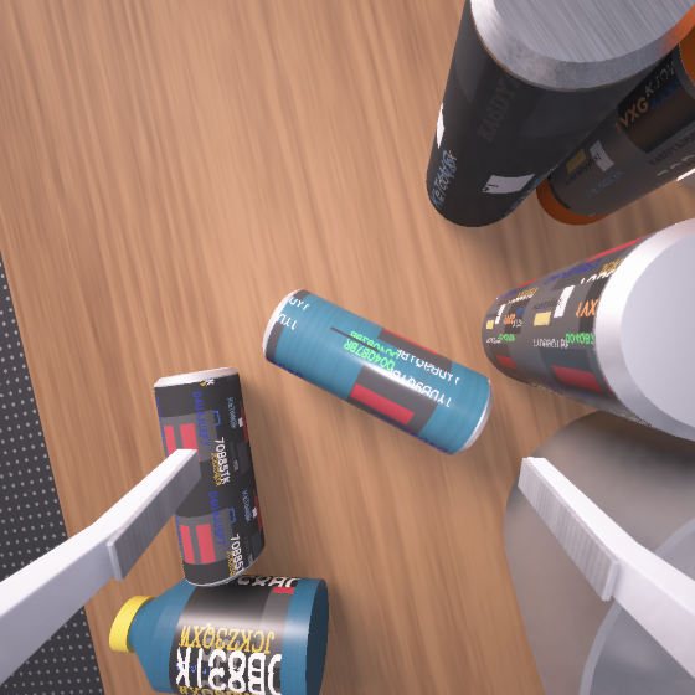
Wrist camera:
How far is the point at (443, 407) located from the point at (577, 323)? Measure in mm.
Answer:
78
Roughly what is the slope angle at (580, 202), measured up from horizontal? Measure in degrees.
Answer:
90
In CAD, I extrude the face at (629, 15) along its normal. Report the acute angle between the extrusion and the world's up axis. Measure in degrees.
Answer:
0
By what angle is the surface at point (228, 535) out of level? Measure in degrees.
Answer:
42
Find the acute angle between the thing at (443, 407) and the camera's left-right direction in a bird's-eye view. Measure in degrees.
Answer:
26
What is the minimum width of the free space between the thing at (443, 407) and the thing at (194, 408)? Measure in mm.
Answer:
28
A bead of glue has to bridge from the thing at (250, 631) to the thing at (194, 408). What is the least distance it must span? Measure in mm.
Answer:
14
